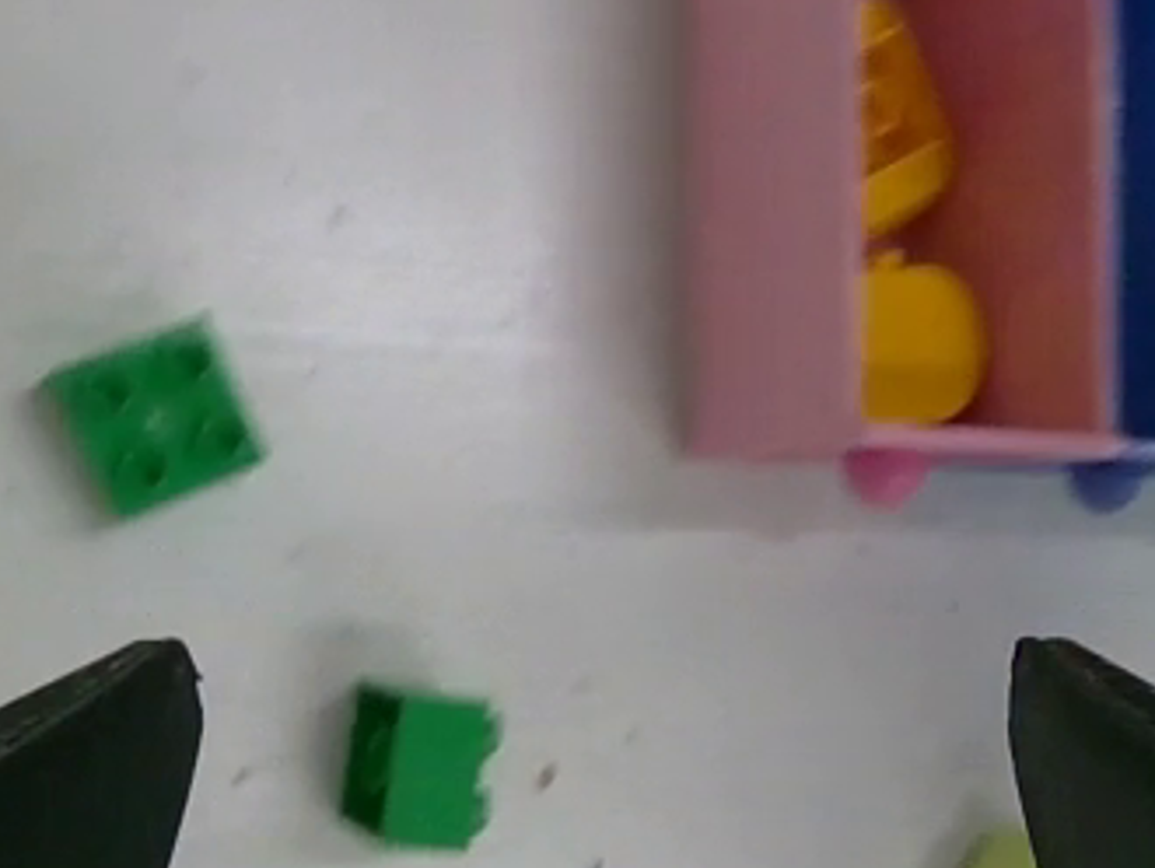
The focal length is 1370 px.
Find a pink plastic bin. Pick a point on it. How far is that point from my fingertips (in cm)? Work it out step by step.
Where the fingertips would meet: at (593, 669), depth ≈ 14.9 cm
Pink plastic bin: at (1006, 1), depth ≈ 34.0 cm
Forward = object depth − fingertip depth = 34.0 − 14.9 = 19.1 cm
Right of the fingertips ≈ 9.5 cm
Down from the fingertips ≈ -14.5 cm
Distance = √(forward² + right² + down²) = √(19.1² + 9.5² + (-14.5)²) = 25.8 cm
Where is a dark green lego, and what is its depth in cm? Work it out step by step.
Position in the image: (414, 789)
Edge pixels: (408, 846), (430, 694)
Apparent size = √((430 − 408)² + (846 − 694)²) = 154 px
Physical size ≈ 3.1 cm
Distance = focal length × physical size / apparent size = 1370 × 3.1 / 154 = 27.6 cm
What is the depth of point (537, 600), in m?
0.322
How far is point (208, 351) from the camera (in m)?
0.266
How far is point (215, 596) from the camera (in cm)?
28.7
